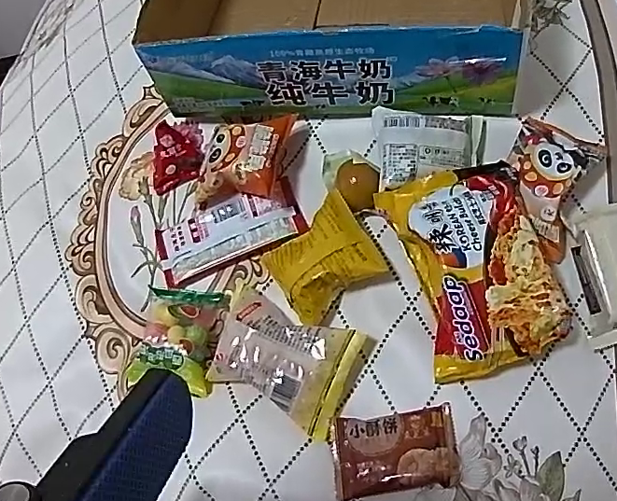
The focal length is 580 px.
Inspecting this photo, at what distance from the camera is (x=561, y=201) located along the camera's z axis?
36.6cm

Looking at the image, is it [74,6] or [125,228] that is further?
[74,6]

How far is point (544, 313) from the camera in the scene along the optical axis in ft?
1.126

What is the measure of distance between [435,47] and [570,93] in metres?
0.139

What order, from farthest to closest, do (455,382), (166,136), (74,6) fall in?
(74,6), (166,136), (455,382)

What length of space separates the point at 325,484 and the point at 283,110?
266 mm

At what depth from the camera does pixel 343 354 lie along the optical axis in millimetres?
367

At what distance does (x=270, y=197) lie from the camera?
417 mm

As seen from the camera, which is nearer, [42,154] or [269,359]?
[269,359]

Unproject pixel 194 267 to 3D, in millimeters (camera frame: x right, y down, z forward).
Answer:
(-82, 13, 411)

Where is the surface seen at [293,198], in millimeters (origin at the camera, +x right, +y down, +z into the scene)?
(-11, -38, 421)

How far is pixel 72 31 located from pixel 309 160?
1.060 feet

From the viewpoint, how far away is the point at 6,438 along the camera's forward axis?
15.20 inches

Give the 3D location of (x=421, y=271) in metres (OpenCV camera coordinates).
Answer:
(0.074, 0.014, 0.376)

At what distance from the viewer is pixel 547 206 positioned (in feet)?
1.204

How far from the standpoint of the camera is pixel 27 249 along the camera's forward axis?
43.5cm

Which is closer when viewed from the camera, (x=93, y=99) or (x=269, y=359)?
(x=269, y=359)

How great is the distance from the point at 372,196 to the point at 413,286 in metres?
0.067

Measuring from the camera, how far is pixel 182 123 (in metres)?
0.454

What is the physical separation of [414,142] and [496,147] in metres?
0.065

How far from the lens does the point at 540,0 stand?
1.490 ft

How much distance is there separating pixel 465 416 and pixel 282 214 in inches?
7.37

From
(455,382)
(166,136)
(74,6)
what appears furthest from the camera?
(74,6)
